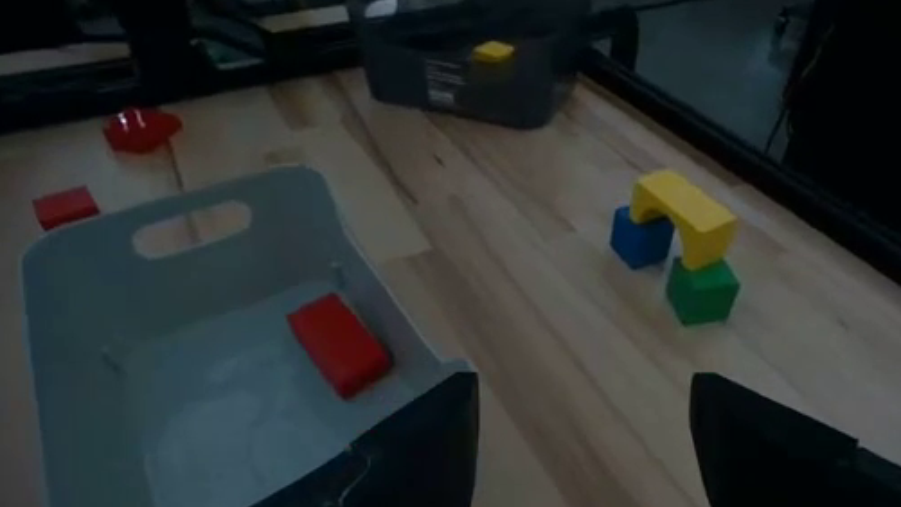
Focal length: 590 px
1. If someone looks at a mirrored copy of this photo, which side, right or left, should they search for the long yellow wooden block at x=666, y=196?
Left
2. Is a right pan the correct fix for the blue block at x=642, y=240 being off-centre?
Yes
